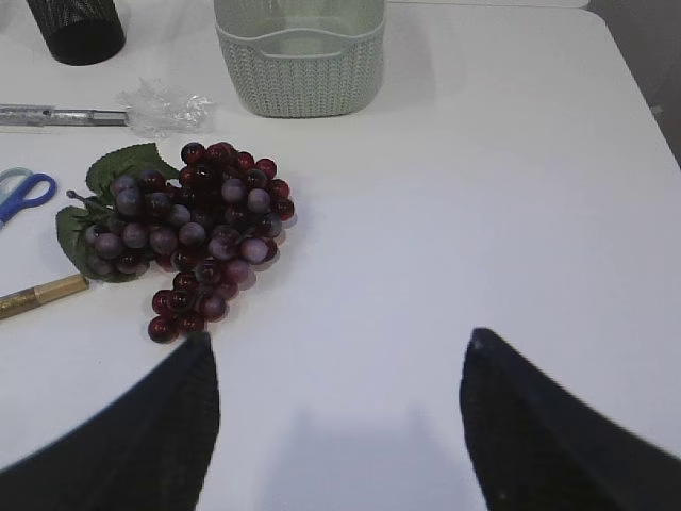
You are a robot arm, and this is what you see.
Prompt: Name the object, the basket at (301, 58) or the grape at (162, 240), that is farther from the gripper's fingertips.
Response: basket

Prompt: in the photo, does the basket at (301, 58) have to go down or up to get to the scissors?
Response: down

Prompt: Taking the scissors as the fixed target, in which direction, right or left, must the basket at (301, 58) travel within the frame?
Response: left

